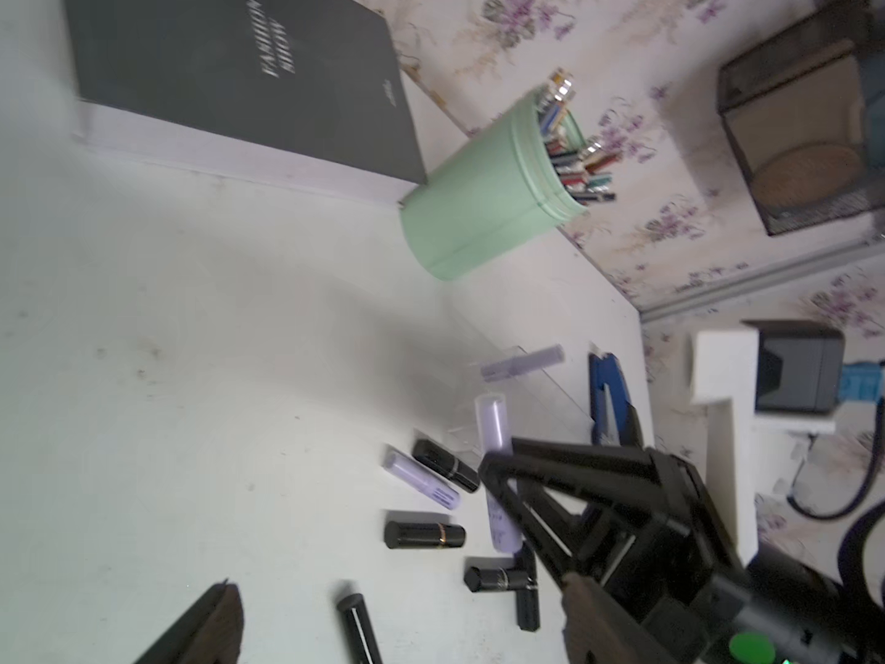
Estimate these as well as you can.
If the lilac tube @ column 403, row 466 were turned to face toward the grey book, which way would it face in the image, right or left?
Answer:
left
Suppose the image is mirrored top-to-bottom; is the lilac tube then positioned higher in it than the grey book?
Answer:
yes
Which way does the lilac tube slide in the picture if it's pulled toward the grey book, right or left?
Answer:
left
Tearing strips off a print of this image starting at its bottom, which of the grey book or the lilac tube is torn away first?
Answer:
the lilac tube
